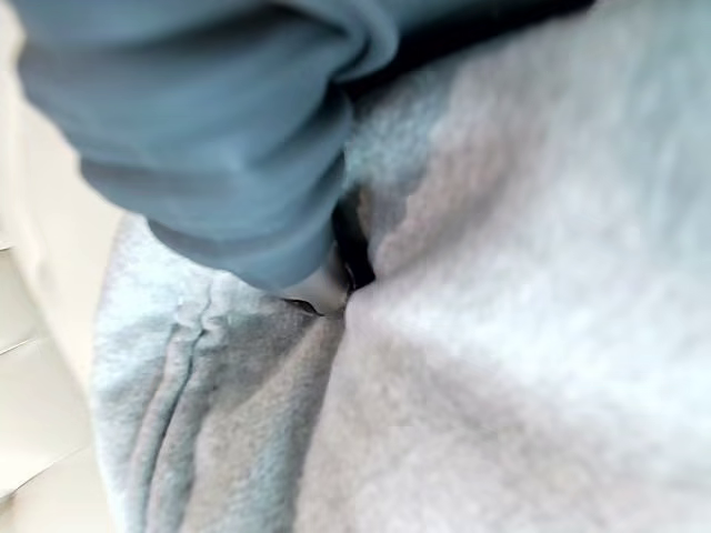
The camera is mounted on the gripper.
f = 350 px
**What's the distance to the point at column 197, row 419 from the camera position (inches)? Format: JSON**
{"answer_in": 3.9}

**What's the distance to the point at column 154, row 350 from the camera position (inches)? Format: JSON**
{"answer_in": 3.9}

**What's the distance to the point at column 126, row 307 from the camera position (inches)? Format: JSON**
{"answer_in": 3.8}

**What's the distance to the point at column 121, row 481 from the camera position (inches)? Format: JSON**
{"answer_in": 3.5}

